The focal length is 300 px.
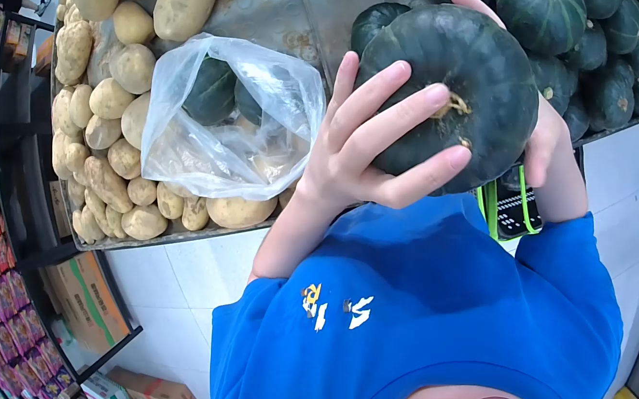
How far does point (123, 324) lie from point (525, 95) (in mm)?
2748

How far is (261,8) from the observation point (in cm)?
34.0

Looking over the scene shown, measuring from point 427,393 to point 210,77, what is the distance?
0.373 metres

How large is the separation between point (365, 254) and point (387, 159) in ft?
0.496

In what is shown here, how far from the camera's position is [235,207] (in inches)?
17.03

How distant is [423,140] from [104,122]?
1.718ft

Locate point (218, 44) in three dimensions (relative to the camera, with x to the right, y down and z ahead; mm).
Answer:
(-90, -127, 218)

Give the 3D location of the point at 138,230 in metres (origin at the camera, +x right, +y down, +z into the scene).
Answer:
(-0.370, 0.077, 0.523)

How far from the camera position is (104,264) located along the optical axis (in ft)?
6.669

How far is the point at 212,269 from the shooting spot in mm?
1731

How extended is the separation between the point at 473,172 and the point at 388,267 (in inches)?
6.03

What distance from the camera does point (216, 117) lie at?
13.96 inches

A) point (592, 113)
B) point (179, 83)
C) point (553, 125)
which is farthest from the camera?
point (592, 113)

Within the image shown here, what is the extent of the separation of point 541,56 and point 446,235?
23.7cm

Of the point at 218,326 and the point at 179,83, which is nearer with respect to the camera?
the point at 179,83

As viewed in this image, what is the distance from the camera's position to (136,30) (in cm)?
30.9

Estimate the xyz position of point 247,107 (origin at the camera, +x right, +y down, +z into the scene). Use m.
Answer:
(-0.090, -0.108, 0.340)

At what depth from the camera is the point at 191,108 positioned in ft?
1.085

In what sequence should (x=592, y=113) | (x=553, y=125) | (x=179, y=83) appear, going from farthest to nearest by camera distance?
(x=592, y=113) > (x=179, y=83) > (x=553, y=125)

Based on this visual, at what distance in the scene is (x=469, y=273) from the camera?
22.8cm

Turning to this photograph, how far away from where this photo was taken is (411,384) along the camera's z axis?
0.540ft
